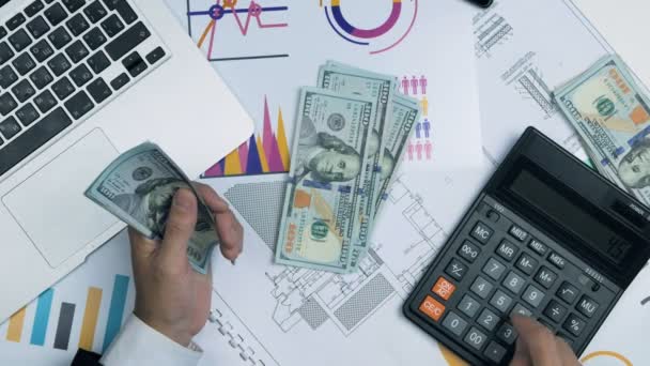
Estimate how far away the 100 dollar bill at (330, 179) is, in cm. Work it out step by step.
Opposite edges: (338, 93), (310, 269)
Actual span ≈ 19.3 cm
Span in pixels = √((338 - 310)² + (269 - 93)²) = 178 px
Focal length ≈ 630 px
Depth = focal length · actual span / span in pixels = 630 · 19.3 / 178 = 68.3 cm
